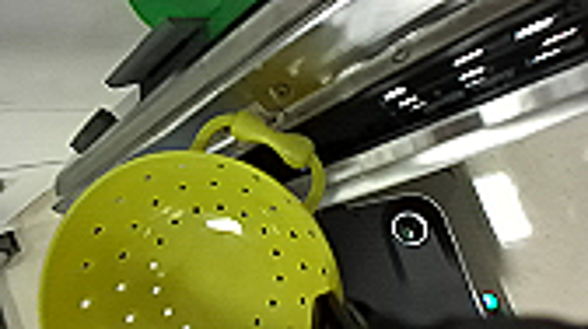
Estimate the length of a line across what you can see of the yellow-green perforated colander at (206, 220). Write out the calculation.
True size ≈ 14.1 cm
Edge pixels: (64, 220), (313, 220)
Size in pixels = 313 - 64 = 249 px
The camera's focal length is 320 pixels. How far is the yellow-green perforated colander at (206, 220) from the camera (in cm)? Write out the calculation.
Distance = focal length × true size / size in pixels = 320 × 14.1 / 249 = 18.1 cm
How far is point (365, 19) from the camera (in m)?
0.19
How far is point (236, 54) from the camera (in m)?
0.23
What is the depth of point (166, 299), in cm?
18.5
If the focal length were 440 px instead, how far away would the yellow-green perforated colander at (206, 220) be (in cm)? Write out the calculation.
Distance = focal length × true size / size in pixels = 440 × 14.1 / 249 = 24.9 cm
